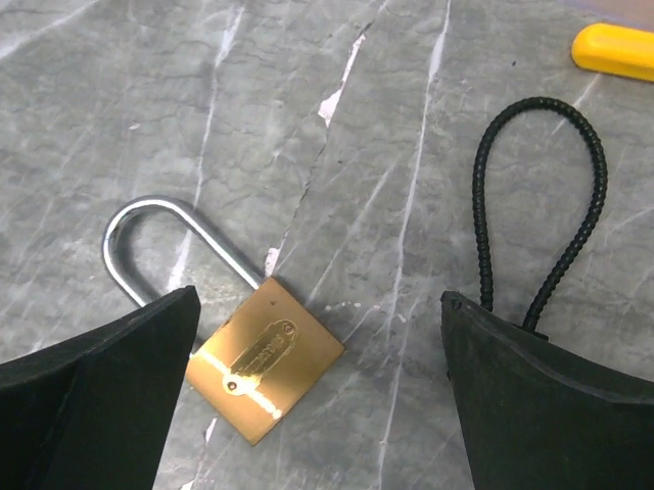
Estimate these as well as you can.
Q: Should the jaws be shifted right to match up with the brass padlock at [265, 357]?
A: No
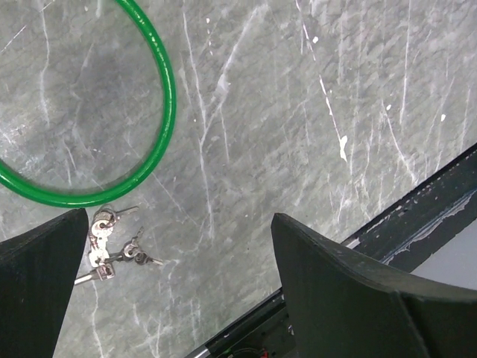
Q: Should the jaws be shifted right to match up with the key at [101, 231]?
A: No
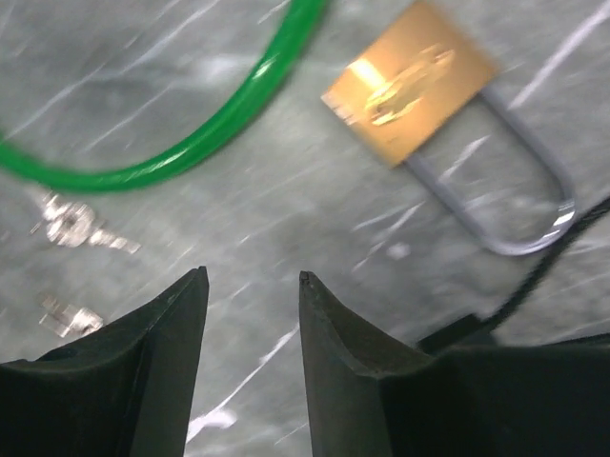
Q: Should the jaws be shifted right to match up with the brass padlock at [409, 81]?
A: Yes
